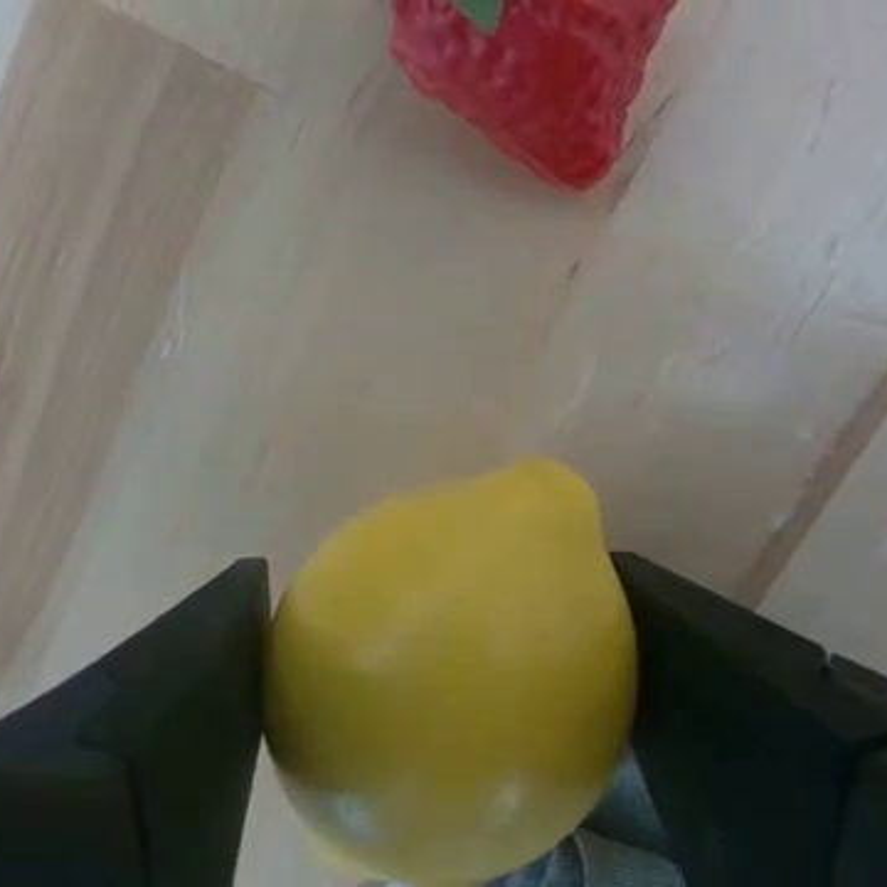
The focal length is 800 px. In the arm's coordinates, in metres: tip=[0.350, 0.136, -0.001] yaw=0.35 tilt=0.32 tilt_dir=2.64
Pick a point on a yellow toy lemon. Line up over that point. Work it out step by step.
Yellow toy lemon: at (459, 666)
Going straight down, the gripper lands at: (437, 582)
Offset right in the picture ≈ 0.006 m
Offset up in the picture ≈ -0.001 m
Picture right, in the arm's axes = (cos(yaw), sin(yaw)) = (cos(0.35), sin(0.35)) = (0.939, 0.343)
Picture up, in the arm's axes = (-sin(yaw), cos(yaw)) = (-0.343, 0.939)
Move = offset right · picture right + offset up · picture up = 0.006 · (0.939, 0.343) + (-0.001) · (-0.343, 0.939) = (0.006, 0.001) m
Target = tip + move = (0.350, 0.136) + (0.006, 0.001) = (0.356, 0.137) m
Length of the move = √(0.006² + 0.001²) = 0.006 m
Lined up before moving (within 0.02 m)? 0.006 < 0.02, so yes
